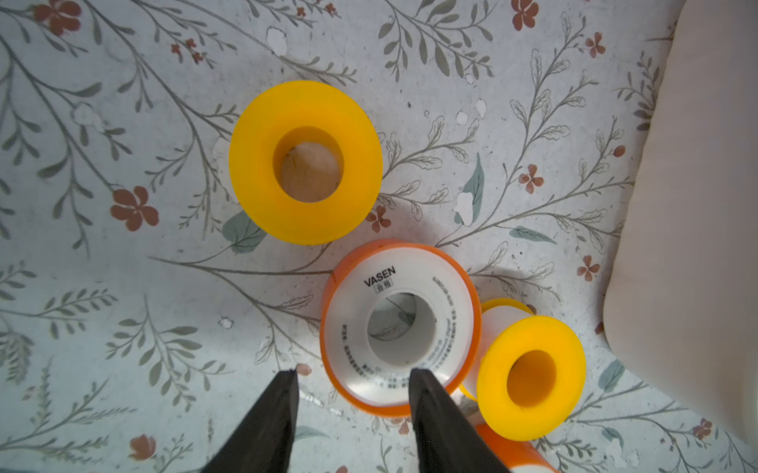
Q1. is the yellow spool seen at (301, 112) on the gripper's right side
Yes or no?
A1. no

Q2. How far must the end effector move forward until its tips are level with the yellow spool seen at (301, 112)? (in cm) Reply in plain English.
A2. Depth-wise, along the approach, the yellow spool seen at (301, 112) lies in front of the fingers by 4.7 cm.

